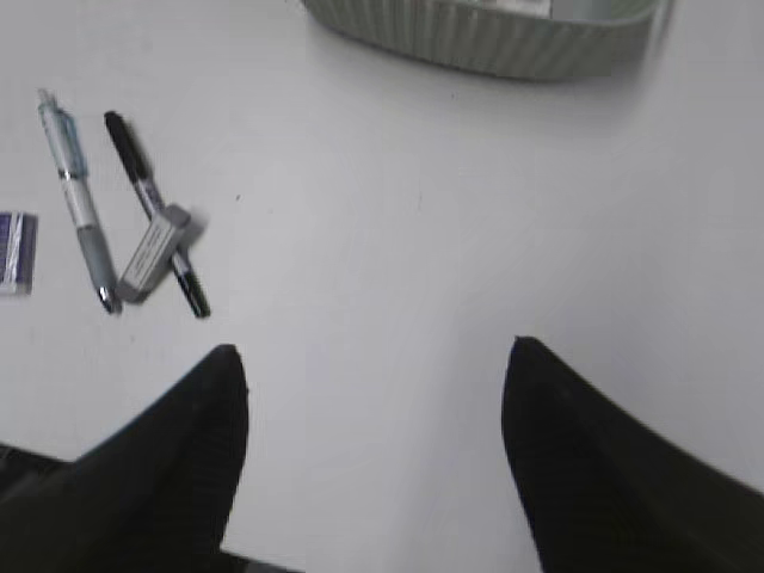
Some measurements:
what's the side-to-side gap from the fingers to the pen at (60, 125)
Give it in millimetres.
It's 181 millimetres to the left.
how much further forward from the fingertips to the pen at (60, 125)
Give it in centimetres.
Around 25.1 centimetres forward.
